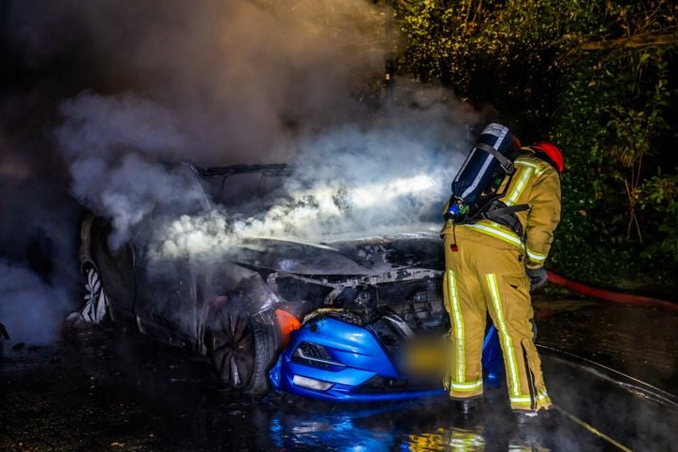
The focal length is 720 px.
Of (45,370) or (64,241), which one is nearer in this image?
(45,370)

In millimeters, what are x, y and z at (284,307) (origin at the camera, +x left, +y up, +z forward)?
(381, -564, 5054)

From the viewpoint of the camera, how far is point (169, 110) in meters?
7.58

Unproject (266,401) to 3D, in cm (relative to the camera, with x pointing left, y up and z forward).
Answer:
(51, -124, 513)

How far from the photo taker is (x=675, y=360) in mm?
5950

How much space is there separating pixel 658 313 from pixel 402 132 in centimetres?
321

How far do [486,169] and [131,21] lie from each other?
5.36m

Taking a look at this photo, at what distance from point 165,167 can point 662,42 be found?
19.2 feet

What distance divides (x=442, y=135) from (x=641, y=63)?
2.84 m

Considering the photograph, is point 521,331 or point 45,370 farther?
point 45,370

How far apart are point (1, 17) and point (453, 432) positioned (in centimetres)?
719

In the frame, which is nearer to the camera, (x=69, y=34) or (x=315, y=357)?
(x=315, y=357)

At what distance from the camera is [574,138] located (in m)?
8.72

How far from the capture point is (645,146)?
339 inches

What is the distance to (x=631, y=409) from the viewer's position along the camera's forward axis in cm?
476

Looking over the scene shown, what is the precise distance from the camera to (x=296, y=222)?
6289 millimetres

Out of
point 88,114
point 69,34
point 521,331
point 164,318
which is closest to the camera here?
point 521,331

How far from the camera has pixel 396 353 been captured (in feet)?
15.7

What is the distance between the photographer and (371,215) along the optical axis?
6.64 m

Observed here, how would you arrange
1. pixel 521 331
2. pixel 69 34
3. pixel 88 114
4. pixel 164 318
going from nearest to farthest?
pixel 521 331, pixel 164 318, pixel 88 114, pixel 69 34

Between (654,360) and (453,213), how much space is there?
258cm

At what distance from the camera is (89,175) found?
6.65 metres

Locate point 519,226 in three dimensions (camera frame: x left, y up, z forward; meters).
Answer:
(-1.14, 0.00, 4.56)
